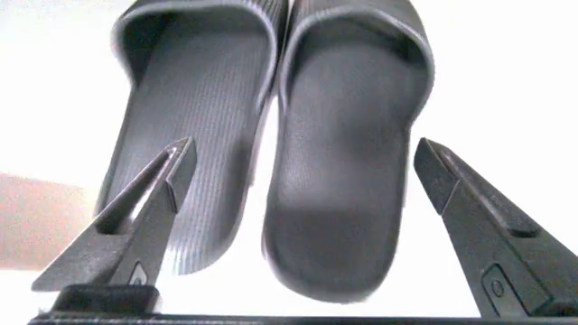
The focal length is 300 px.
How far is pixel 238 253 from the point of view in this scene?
0.273 m

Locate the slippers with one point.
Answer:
[343, 181]

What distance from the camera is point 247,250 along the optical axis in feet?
0.898

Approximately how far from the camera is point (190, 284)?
263mm
